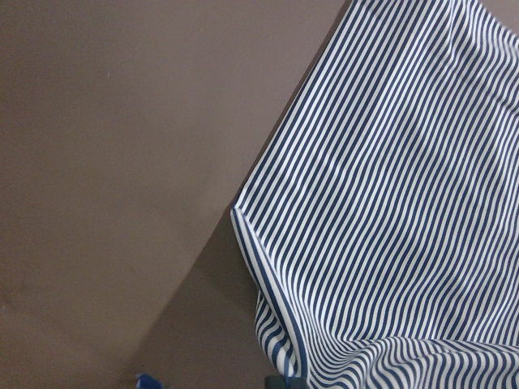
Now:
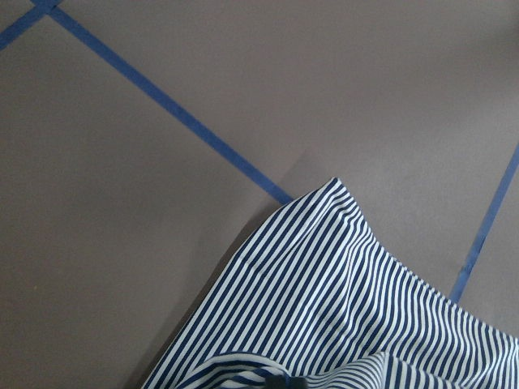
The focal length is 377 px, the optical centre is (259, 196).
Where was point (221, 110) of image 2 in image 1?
out of view
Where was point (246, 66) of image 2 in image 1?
out of view
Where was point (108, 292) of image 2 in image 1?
[253, 39]
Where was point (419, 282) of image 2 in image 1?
[508, 32]
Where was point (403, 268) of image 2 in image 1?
[493, 20]
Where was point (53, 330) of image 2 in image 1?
[217, 67]
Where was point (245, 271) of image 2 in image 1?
[360, 21]
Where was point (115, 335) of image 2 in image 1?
[263, 71]
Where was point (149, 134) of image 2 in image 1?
out of view
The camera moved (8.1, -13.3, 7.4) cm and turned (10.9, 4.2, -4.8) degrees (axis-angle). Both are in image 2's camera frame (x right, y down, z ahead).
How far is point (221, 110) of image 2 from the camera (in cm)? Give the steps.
Same point in image 1: out of view, so can't triangulate
Depth by eye ~ 30.2 cm
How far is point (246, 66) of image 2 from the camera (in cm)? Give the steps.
Same point in image 1: out of view, so can't triangulate
Depth by eye ~ 31.7 cm
